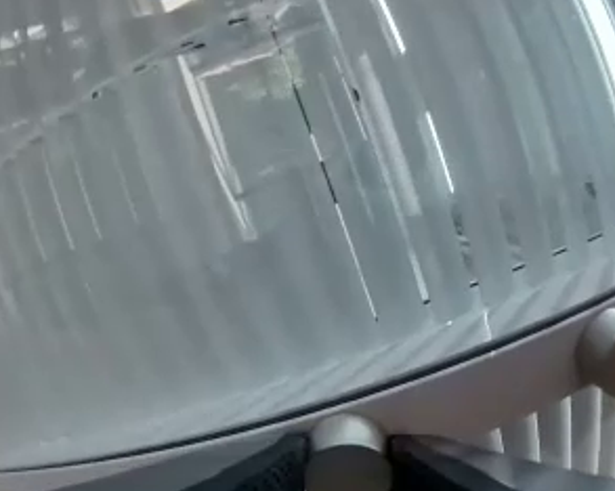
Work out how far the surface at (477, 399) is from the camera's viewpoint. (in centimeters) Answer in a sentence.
The camera is 8.6 centimeters from the surface at (477, 399).

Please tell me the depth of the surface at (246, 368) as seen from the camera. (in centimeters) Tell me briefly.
Close to 12.7 centimeters.

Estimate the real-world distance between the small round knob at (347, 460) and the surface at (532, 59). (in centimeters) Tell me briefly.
Around 17.4 centimeters, point to point.

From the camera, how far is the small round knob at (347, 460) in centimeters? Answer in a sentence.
It's 9.0 centimeters away.

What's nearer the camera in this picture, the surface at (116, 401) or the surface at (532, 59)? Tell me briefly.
The surface at (532, 59), I think.

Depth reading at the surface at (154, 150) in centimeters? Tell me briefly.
Estimated at 12.1 centimeters.

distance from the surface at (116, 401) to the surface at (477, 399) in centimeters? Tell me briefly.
Around 15.3 centimeters, point to point.

